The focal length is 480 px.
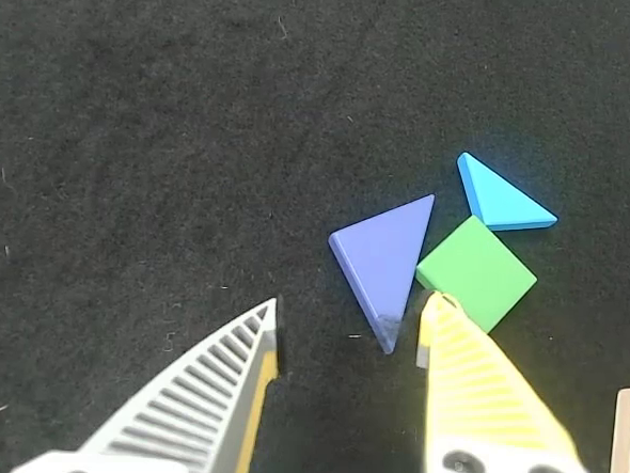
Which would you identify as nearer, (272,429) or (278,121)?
(272,429)

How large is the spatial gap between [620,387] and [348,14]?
19.6cm

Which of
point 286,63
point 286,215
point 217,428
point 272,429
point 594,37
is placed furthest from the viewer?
point 594,37

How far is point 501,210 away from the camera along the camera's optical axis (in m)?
0.196

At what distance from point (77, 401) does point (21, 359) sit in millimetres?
23

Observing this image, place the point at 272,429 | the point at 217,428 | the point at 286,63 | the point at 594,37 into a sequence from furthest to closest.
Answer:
the point at 594,37, the point at 286,63, the point at 272,429, the point at 217,428

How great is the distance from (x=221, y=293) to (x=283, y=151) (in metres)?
0.064

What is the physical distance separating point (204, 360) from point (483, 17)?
0.224 meters

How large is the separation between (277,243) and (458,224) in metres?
0.076

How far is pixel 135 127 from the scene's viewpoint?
7.51 inches

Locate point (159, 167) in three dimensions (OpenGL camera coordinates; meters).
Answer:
(-0.060, 0.027, -0.187)

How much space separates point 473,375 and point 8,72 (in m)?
0.200

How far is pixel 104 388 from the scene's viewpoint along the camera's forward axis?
0.156 meters

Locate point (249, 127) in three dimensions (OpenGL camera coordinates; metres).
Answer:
(-0.027, 0.045, -0.200)

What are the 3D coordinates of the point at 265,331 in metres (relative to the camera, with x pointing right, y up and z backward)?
(-0.012, -0.022, -0.115)

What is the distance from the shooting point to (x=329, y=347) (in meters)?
0.174

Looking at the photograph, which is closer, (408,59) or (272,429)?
(272,429)

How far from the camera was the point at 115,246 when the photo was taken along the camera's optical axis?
173 millimetres

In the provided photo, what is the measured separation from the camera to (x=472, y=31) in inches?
9.49

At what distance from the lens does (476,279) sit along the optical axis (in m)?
0.183

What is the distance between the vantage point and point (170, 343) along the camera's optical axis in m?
0.164

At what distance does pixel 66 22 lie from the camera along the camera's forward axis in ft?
0.663

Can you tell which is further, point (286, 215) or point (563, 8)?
point (563, 8)
